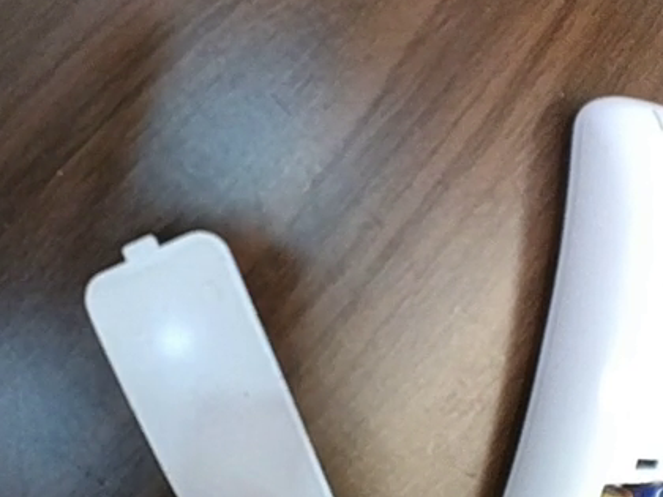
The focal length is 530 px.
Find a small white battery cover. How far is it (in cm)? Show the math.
Location: (174, 314)
Endpoints: (142, 427), (280, 369)
Apparent span = √((280 − 142)² + (427 − 369)²) = 150 px
Real span ≈ 2.6 cm
Depth = focal length × real span / apparent span = 530 × 2.6 / 150 = 9.2 cm
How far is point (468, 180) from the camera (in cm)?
9.4
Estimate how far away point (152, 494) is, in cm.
9.5
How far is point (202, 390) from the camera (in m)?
0.089
